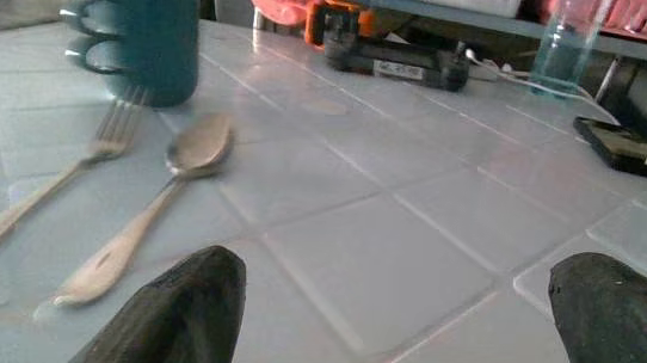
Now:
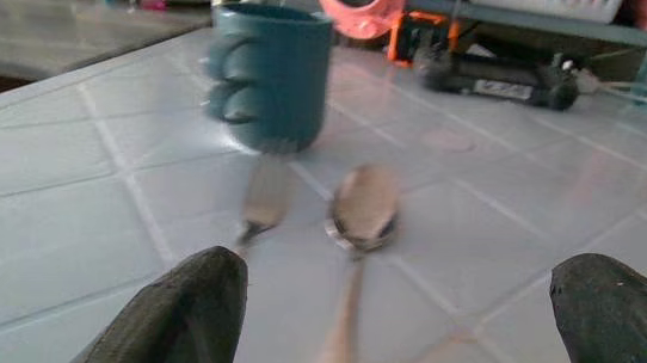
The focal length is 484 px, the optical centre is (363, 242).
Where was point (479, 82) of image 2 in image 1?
[376, 63]
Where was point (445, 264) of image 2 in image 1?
[266, 191]
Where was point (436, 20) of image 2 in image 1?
[349, 8]
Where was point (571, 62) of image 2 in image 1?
[471, 50]
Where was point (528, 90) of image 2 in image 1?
[421, 71]
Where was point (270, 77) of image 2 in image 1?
[134, 33]
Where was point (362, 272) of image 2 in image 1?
[181, 191]
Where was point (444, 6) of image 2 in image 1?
out of view
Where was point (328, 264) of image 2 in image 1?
[157, 185]
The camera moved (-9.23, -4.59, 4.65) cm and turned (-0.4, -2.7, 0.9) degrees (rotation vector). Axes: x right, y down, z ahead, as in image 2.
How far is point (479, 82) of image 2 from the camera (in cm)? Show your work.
In image 1: (376, 63)
Lens distortion: small
With the camera's turn undone = (376, 63) rotated by (0.4, 2.7, -0.9) degrees = (396, 58)
Shift in x = 396 − 479 = -83 px
Pixels from centre = 396 − 363 = 33 px
Depth = (focal length × move right − pixels from centre × move ahead) / shift = (484 × (-9.23) − 33 × 4.65) / (-83) = (-4467.32 − 153.45) / (-83) = -4620.77 / (-83) = 55.7 cm
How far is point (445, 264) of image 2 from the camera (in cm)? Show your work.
In image 1: (266, 191)
Lens distortion: small
With the camera's turn undone = (266, 191) rotated by (0.4, 2.7, -0.9) degrees = (289, 189)
Shift in x = 289 − 445 = -156 px
Pixels from centre = 289 − 363 = -74 px
Depth = (focal length × move right − pixels from centre × move ahead) / shift = (484 × (-9.23) − (-74) × 4.65) / (-156) = (-4467.32 − (-344.1)) / (-156) = -4123.22 / (-156) = 26.4 cm
